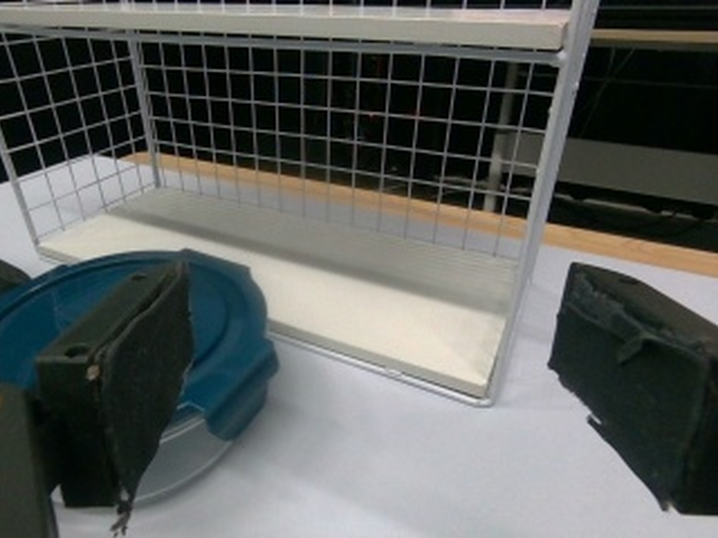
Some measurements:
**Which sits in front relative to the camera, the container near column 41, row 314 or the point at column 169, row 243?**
container near column 41, row 314

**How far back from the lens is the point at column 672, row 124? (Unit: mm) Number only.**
1734

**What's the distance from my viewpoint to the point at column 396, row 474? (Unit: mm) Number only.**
247

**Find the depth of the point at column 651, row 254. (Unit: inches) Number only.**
19.5

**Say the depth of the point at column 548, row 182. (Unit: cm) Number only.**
24.0

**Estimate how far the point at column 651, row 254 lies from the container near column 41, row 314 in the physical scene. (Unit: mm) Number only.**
518

